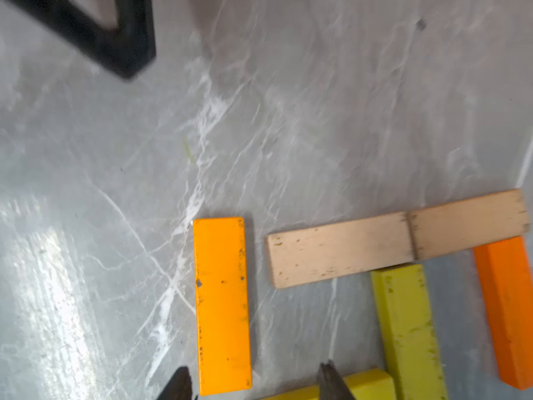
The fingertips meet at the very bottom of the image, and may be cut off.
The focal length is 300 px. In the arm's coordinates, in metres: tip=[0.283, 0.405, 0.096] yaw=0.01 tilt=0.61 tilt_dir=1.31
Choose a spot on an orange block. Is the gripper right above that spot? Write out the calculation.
Orange block: at (223, 305)
Where the gripper would land: (234, 329)
Error right in the image ≈ -0.007 m
Error up in the image ≈ 0.012 m
Image right, in the arm's axes = (cos(yaw), sin(yaw)) = (cos(0.01), sin(0.01)) = (1.000, 0.010)
Image up, in the arm's axes = (-sin(yaw), cos(yaw)) = (-0.010, 1.000)
Move = error right × image right + error up × image up = -0.007 × (1.000, 0.010) + 0.012 × (-0.010, 1.000) = (-0.007, 0.012) m
New position = tip + move = (0.283, 0.405) + (-0.007, 0.012) = (0.276, 0.417) m
Distance to move = √((-0.007)² + 0.012²) = 0.014 m
Lined up (within 0.02 m)? 0.014 < 0.02, so yes
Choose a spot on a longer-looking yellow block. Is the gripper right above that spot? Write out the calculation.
Longer-looking yellow block: at (409, 344)
Where the gripper would land: (234, 329)
Error right in the image ≈ 0.106 m
Error up in the image ≈ -0.012 m
Image right, in the arm's axes = (cos(yaw), sin(yaw)) = (cos(0.01), sin(0.01)) = (1.000, 0.010)
Image up, in the arm's axes = (-sin(yaw), cos(yaw)) = (-0.010, 1.000)
Move = error right × image right + error up × image up = 0.106 × (1.000, 0.010) + (-0.012) × (-0.010, 1.000) = (0.106, -0.011) m
New position = tip + move = (0.283, 0.405) + (0.106, -0.011) = (0.389, 0.394) m
Distance to move = √(0.106² + (-0.011)²) = 0.107 m
Lined up (within 0.02 m)? 0.107 ≥ 0.02, so no
